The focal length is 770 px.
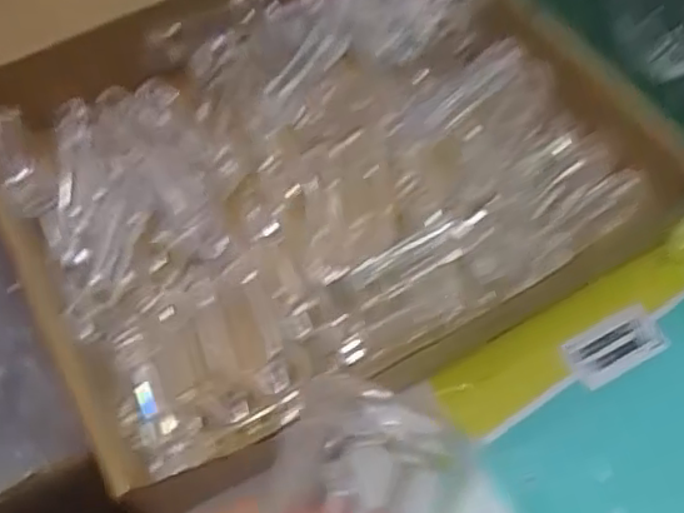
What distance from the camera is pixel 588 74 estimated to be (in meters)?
0.439

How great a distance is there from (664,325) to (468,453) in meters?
0.126

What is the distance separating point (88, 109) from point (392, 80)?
7.19 inches

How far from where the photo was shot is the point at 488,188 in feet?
1.332

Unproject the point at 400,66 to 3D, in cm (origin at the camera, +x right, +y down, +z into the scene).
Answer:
(3.6, -11.7, 47.9)

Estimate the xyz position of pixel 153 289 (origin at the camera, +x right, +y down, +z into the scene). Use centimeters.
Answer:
(-10.0, 1.8, 40.6)

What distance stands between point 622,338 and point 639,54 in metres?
0.212

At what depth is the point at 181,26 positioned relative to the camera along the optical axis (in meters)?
0.484

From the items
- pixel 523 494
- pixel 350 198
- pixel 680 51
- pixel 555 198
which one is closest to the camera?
pixel 523 494

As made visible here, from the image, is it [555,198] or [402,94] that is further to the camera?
[402,94]

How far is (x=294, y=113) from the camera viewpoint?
1.486 ft

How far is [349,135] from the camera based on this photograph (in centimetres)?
46.0

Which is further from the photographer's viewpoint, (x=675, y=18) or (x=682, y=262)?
(x=675, y=18)

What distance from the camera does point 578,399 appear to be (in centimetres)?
38.3

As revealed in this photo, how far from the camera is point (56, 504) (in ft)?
1.466

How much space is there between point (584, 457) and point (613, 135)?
174mm

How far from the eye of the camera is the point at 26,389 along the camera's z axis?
608mm

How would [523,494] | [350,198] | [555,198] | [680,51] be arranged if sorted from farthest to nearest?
1. [680,51]
2. [350,198]
3. [555,198]
4. [523,494]

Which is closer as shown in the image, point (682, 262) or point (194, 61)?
point (682, 262)

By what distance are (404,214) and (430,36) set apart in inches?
5.07

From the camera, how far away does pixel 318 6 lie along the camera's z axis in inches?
18.89

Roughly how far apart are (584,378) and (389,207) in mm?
136

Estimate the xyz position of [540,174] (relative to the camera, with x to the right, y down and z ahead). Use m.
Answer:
(0.106, -0.043, 0.412)
